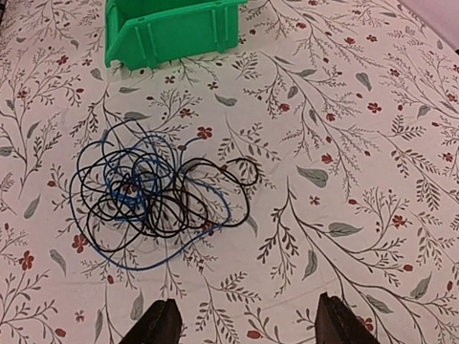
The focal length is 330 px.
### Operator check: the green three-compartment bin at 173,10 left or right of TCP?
Left.

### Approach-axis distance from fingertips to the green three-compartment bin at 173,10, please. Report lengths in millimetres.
About 306 mm.

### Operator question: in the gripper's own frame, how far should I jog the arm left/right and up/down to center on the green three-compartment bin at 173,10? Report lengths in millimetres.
75 mm to the left and 81 mm up.

